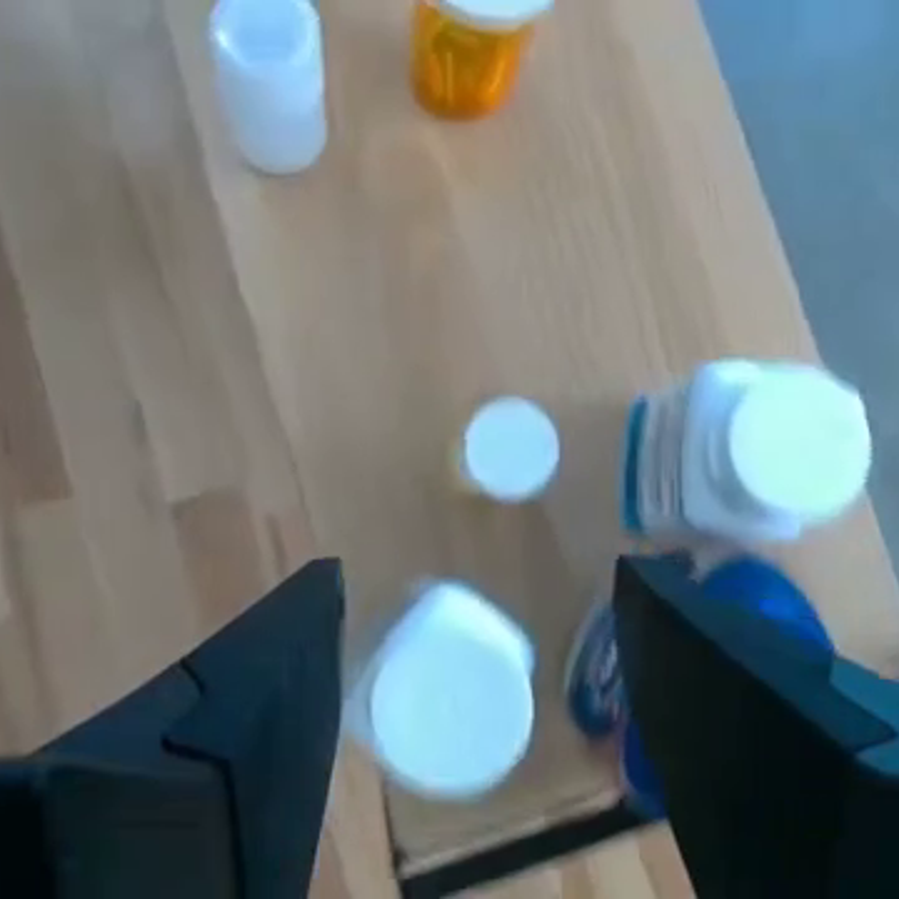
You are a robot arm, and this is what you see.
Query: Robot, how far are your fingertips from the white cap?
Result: 8.6 cm
